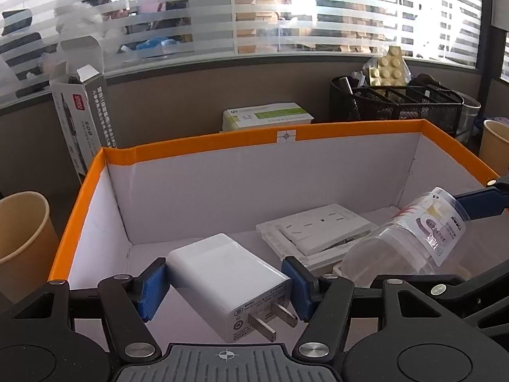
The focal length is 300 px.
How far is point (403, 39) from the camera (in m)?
0.344
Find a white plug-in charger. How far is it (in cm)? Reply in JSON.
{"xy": [230, 287], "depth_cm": 11.5}
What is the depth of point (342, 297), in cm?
8.4
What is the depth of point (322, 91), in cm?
35.9
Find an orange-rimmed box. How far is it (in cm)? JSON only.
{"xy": [146, 201], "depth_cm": 23.6}
